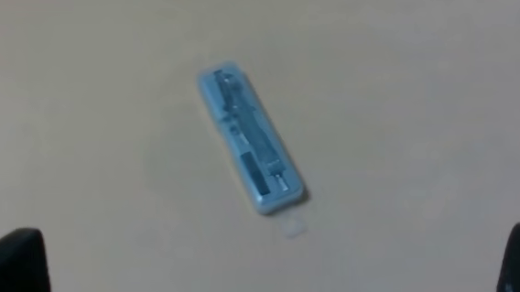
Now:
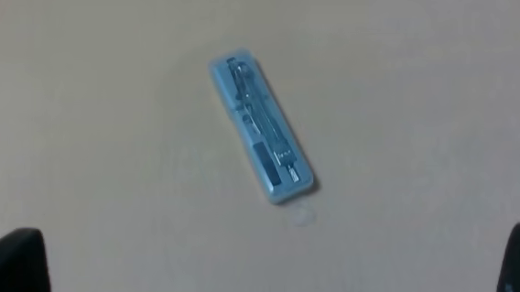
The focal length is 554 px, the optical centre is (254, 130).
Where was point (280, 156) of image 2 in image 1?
[268, 166]
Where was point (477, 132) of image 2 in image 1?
[469, 140]
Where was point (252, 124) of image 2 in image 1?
[239, 134]
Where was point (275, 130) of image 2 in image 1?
[263, 139]
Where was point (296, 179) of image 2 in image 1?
[285, 189]
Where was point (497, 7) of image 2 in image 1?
[484, 21]
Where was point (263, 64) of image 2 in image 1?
[251, 77]
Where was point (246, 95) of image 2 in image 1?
[234, 106]
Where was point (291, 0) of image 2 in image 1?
[279, 16]
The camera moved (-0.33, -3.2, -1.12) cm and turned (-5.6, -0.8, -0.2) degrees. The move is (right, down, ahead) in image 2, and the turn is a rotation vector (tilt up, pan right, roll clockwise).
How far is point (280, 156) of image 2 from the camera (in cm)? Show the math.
In image 1: (268, 166)
Lens distortion: small
With the camera's turn undone = (268, 166) rotated by (5.6, 0.8, 0.2) degrees = (276, 112)
Shift in y = 112 - 156 = -44 px
Pixels from centre = 112 - 130 = -18 px
Depth = (focal length · move down - pixels from centre · move ahead) / shift = (554 · (-3.2) - (-18) · (-1.12)) / (-44) = (-1772.8 - 20.16) / (-44) = -1792.96 / (-44) = 40.7 cm
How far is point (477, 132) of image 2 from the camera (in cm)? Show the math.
In image 1: (469, 140)
Lens distortion: small
With the camera's turn undone = (469, 140) rotated by (5.6, 0.8, 0.2) degrees = (479, 86)
Shift in y = 86 - 132 = -46 px
Pixels from centre = 86 - 130 = -44 px
Depth = (focal length · move down - pixels from centre · move ahead) / shift = (554 · (-3.2) - (-44) · (-1.12)) / (-46) = (-1772.8 - 49.28) / (-46) = -1822.08 / (-46) = 39.6 cm
